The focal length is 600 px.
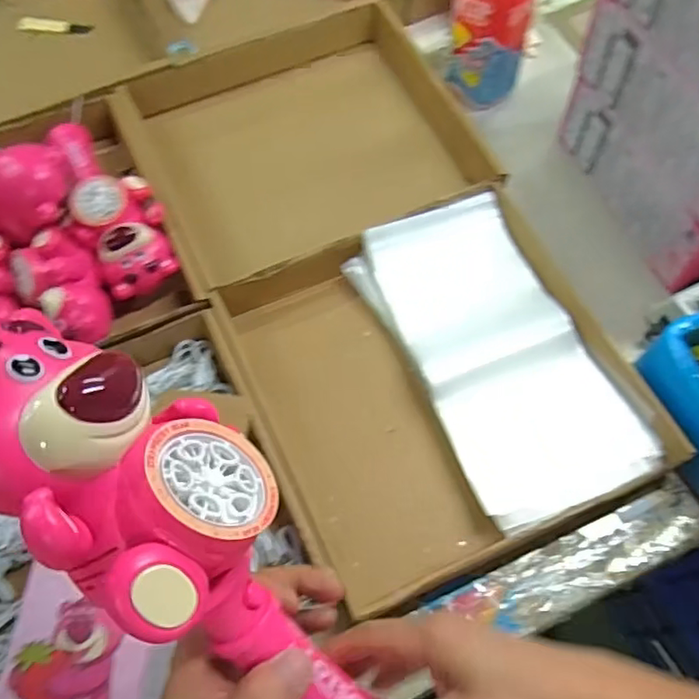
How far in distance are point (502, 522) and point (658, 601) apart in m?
0.627

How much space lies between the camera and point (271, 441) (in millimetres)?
593

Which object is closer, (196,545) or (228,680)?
(196,545)

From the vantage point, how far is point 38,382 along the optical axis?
220mm

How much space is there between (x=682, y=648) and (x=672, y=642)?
0.023m

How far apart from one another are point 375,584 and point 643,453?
29.5 centimetres

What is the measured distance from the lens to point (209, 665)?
0.264 meters

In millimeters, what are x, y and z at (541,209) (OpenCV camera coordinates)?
(249, -175, 810)

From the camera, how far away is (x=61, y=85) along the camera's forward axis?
941 mm

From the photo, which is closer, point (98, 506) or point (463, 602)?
point (98, 506)

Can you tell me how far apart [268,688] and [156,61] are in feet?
2.759

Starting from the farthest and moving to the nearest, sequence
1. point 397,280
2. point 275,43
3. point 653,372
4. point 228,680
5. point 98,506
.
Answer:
point 275,43, point 397,280, point 653,372, point 228,680, point 98,506

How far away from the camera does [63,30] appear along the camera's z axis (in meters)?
0.951

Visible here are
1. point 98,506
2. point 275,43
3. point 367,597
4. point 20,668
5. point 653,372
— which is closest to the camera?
point 98,506

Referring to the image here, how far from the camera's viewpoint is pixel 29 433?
21.2cm

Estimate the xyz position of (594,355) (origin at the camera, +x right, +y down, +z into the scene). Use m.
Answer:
(0.261, 0.010, 0.641)

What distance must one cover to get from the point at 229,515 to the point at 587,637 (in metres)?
1.241

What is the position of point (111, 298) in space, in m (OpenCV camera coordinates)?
(-0.266, -0.052, 0.694)

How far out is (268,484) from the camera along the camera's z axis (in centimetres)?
24.9

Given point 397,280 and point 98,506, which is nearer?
point 98,506

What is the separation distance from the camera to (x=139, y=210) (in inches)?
28.19

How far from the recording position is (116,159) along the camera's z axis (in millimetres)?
838

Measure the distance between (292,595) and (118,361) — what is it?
138mm
